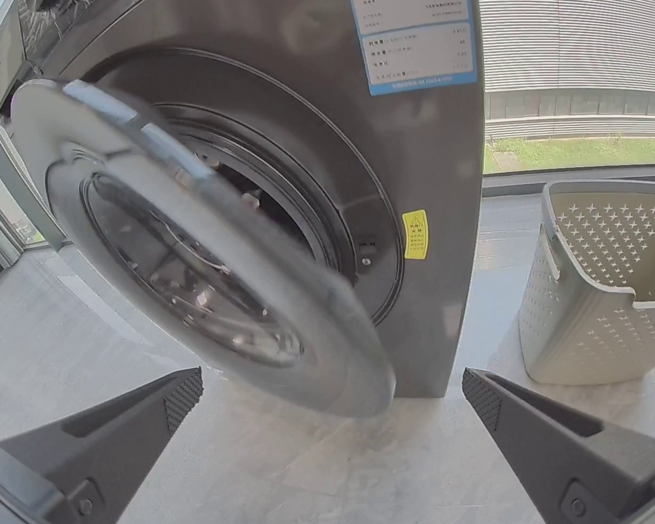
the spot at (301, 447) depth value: 55.3 centimeters
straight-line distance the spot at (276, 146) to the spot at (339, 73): 7.7 centimeters
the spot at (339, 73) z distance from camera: 14.7 centimeters
